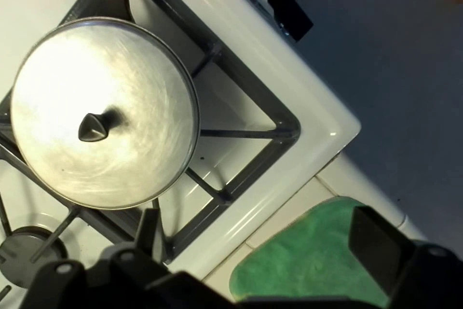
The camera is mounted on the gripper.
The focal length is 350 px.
(1) More than 40cm wide: is that true of the round lid?
Solution: no
(2) Camera-wise, the green cloth or the round lid, which is closer? Use a full sentence.
Solution: Of the two, the green cloth and the round lid, the one nearest the camera is the round lid.
